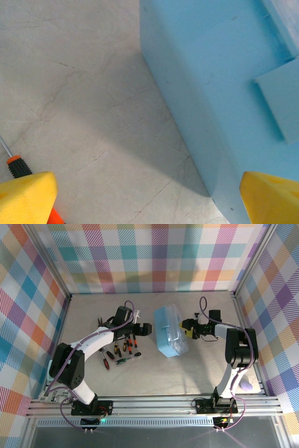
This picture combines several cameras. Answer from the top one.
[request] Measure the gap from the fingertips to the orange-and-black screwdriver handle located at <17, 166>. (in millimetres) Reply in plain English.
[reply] Around 138 mm to the orange-and-black screwdriver handle located at <17, 166>.
